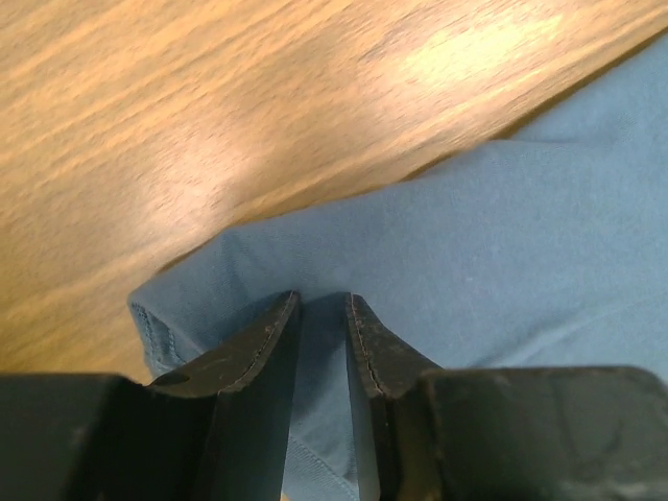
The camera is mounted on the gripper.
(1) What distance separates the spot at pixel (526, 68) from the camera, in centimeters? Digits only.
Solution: 14.0
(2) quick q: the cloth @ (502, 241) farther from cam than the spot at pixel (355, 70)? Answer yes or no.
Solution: Yes
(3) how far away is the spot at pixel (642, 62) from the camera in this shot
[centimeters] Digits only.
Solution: 14.1
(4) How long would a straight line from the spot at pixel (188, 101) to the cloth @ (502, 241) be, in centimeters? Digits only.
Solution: 12.1
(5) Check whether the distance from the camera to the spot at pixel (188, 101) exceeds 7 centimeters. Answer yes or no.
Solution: Yes
